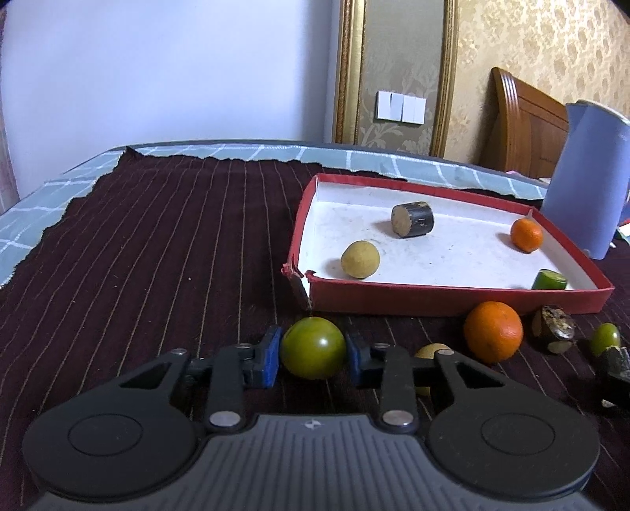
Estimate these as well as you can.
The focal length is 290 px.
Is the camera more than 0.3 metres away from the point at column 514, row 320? No
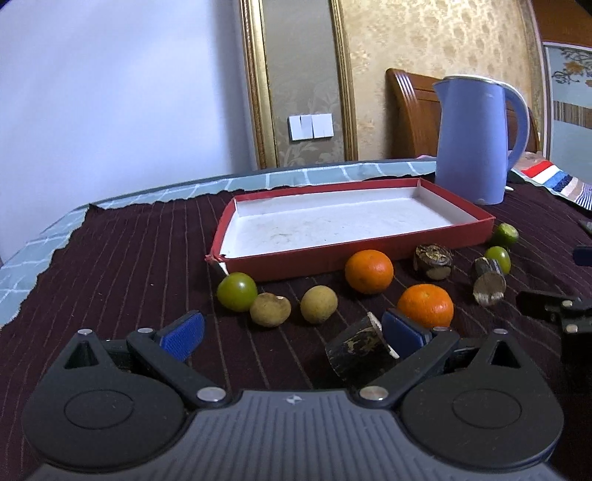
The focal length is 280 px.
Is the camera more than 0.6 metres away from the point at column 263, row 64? Yes
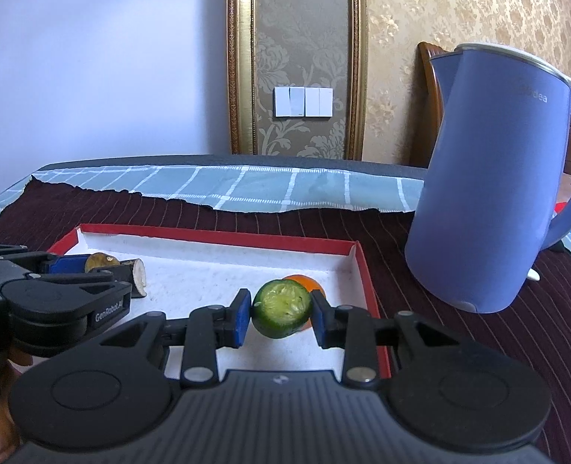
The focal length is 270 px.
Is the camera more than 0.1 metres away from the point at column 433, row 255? Yes
